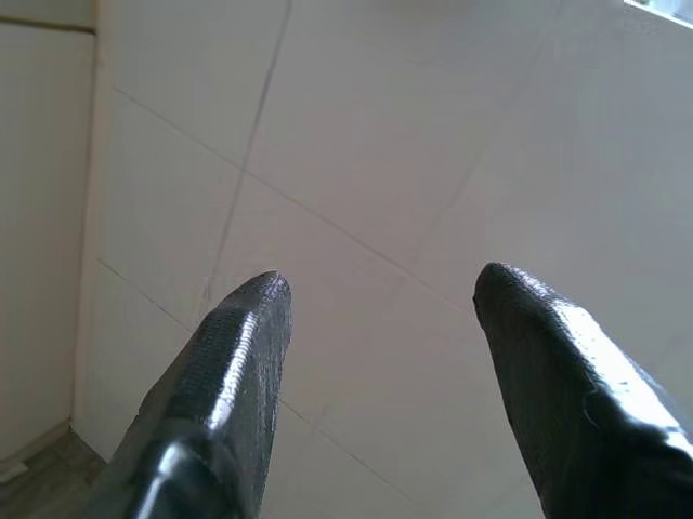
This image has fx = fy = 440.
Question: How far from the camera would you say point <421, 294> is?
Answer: 39.3 cm

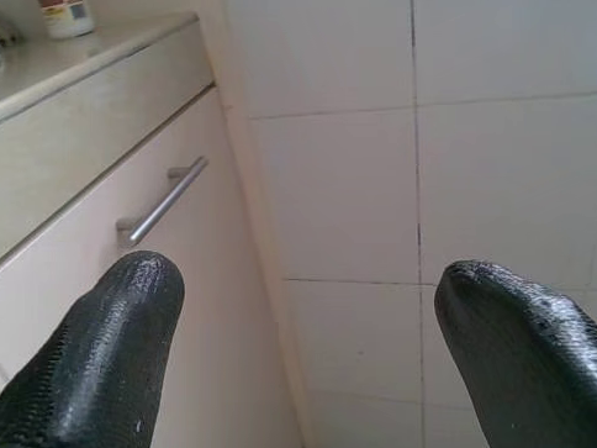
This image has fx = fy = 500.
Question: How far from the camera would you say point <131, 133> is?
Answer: 42.9 cm

